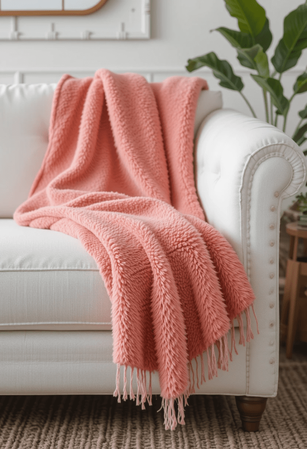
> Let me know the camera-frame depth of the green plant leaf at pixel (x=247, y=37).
About 2.09 meters.
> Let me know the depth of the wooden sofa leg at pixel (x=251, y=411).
About 1.55 meters.
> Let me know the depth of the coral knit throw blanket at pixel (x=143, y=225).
About 1.51 meters.
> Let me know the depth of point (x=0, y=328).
About 1.49 meters.
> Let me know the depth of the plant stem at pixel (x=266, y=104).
About 2.24 meters.
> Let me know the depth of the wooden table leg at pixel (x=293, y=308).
About 1.93 meters.
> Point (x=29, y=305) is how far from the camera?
Its depth is about 1.47 meters.
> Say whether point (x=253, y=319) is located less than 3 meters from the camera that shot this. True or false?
true
